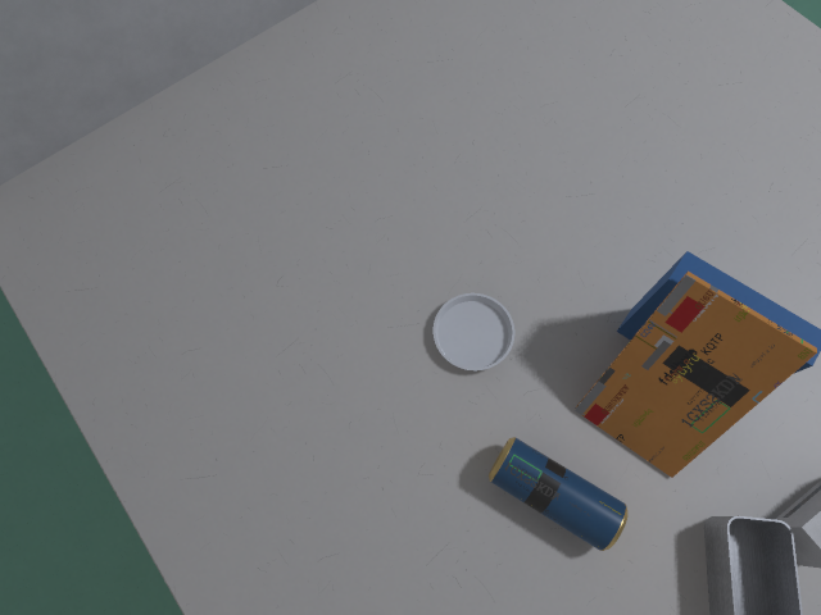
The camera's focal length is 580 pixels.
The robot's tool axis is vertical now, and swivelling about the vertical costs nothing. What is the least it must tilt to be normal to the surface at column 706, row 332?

57 deg

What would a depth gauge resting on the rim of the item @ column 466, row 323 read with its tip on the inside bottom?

1 centimeter

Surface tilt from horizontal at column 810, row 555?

90 deg

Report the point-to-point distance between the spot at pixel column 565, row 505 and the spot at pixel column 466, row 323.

23 centimeters

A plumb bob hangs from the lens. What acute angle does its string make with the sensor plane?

70 deg

